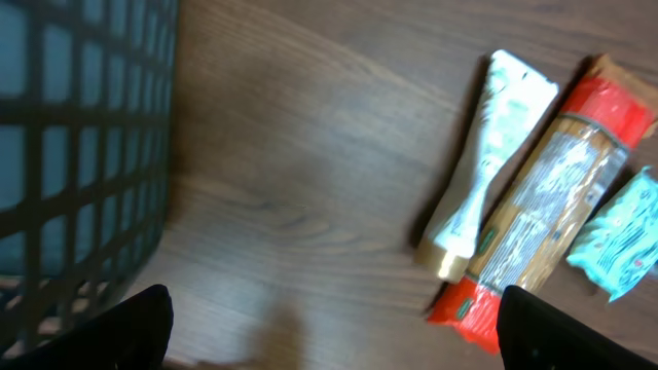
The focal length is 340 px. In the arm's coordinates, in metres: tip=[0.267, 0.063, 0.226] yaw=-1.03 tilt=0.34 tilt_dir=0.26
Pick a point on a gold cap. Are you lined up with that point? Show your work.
Gold cap: at (448, 265)
Where the gripper would land: (306, 188)
Error right in the image ≈ 0.123 m
Error up in the image ≈ -0.062 m
Image right, in the arm's axes = (cos(yaw), sin(yaw)) = (cos(-1.03), sin(-1.03)) = (0.515, -0.857)
Image up, in the arm's axes = (-sin(yaw), cos(yaw)) = (0.857, 0.515)
Move = error right · image right + error up · image up = 0.123 · (0.515, -0.857) + (-0.062) · (0.857, 0.515) = (0.010, -0.137) m
New position = tip + move = (0.267, 0.063) + (0.010, -0.137) = (0.277, -0.074) m
Length of the move = √(0.010² + (-0.137)²) = 0.137 m
Lined up (within 0.02 m)? 0.137 ≥ 0.02, so no
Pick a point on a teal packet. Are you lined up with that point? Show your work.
Teal packet: at (615, 243)
Where the gripper would land: (306, 188)
Error right in the image ≈ 0.314 m
Error up in the image ≈ -0.053 m
Image right, in the arm's axes = (cos(yaw), sin(yaw)) = (cos(-1.03), sin(-1.03)) = (0.515, -0.857)
Image up, in the arm's axes = (-sin(yaw), cos(yaw)) = (0.857, 0.515)
Move = error right · image right + error up · image up = 0.314 · (0.515, -0.857) + (-0.053) · (0.857, 0.515) = (0.116, -0.296) m
New position = tip + move = (0.267, 0.063) + (0.116, -0.296) = (0.383, -0.233) m
Length of the move = √(0.116² + (-0.296)²) = 0.318 m
Lined up (within 0.02 m)? 0.318 ≥ 0.02, so no
